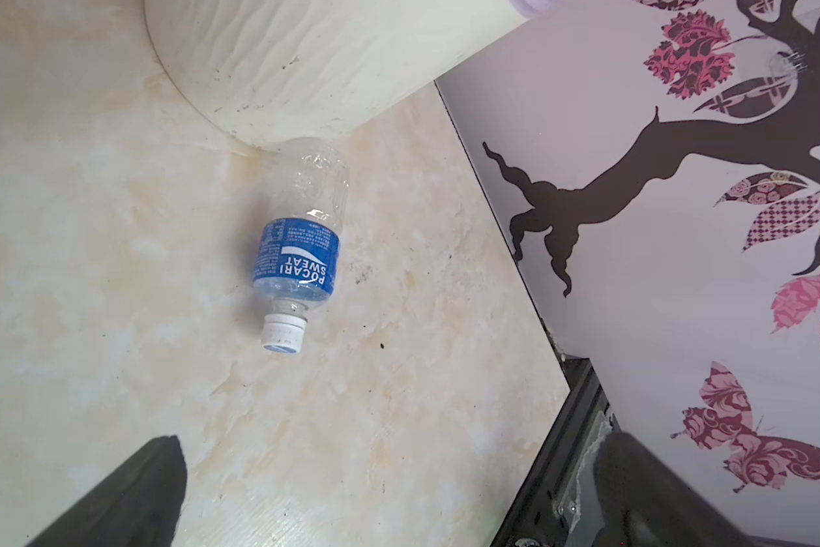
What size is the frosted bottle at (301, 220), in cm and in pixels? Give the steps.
Real span ≈ 16.5 cm
Opposite edges: (286, 352), (311, 138)
Span in pixels = √((311 − 286)² + (352 − 138)²) = 215 px
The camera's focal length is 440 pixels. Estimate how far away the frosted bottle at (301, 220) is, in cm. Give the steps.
Distance from the camera = focal length × real span / span in pixels = 440 × 16.5 / 215 = 33.8 cm
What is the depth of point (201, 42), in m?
0.312
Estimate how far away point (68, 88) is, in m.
0.310
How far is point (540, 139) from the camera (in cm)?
62.7
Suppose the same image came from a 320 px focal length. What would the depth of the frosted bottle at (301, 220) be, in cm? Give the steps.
Distance from the camera = focal length × real span / span in pixels = 320 × 16.5 / 215 = 24.6 cm
